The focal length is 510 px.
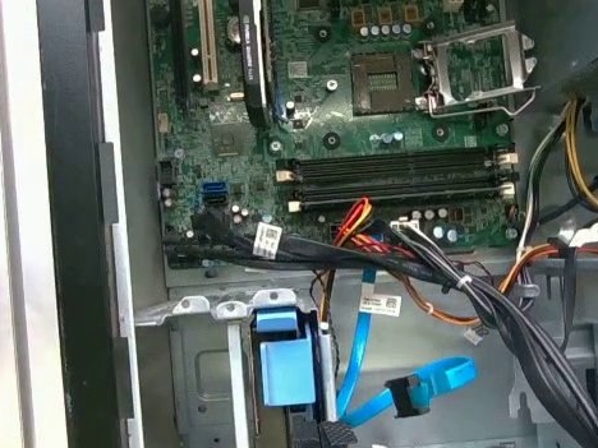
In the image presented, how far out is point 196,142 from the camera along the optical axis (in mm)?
351

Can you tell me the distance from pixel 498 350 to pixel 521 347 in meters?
0.112

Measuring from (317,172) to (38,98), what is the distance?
0.213m

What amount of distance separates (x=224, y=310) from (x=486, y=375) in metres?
0.240

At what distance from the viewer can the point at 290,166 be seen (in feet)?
1.105

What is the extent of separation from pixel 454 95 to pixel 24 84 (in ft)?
1.013

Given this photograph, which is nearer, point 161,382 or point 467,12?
point 161,382

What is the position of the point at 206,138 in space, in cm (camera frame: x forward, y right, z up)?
(35.1, -6.4, 5.9)

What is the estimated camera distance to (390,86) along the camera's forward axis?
0.356 meters

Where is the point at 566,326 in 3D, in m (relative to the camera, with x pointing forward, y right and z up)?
(0.273, 0.145, -0.055)

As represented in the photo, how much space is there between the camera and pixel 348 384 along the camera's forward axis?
29.3cm

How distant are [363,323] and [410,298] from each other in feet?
0.232

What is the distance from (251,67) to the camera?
28.5 centimetres

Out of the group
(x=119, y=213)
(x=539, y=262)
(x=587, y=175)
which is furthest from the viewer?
(x=587, y=175)

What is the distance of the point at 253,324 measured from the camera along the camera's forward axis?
0.692ft

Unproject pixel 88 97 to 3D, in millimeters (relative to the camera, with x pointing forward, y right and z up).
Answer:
(192, -80, 48)

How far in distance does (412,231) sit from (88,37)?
20.5 cm

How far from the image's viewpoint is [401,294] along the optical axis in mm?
364

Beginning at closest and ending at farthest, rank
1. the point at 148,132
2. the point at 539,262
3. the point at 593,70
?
the point at 593,70 → the point at 539,262 → the point at 148,132

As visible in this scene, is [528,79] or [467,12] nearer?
[528,79]

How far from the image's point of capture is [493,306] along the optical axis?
28.1 cm

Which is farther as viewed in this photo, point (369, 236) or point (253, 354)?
point (369, 236)

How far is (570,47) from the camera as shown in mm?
295
